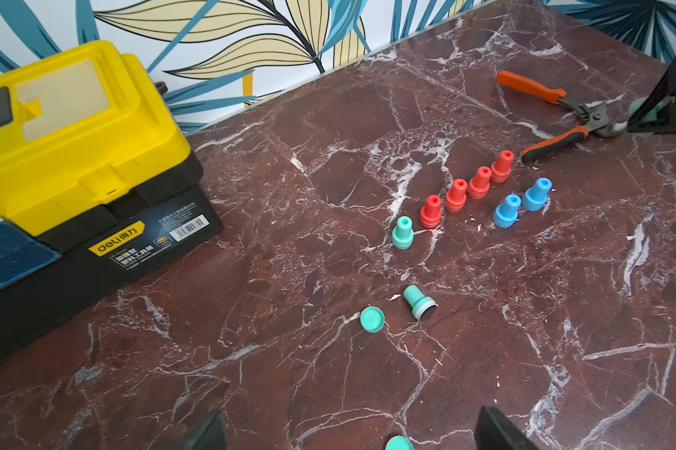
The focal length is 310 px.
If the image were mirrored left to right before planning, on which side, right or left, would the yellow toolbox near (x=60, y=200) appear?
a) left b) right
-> b
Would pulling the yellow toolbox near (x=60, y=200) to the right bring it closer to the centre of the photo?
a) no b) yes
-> b
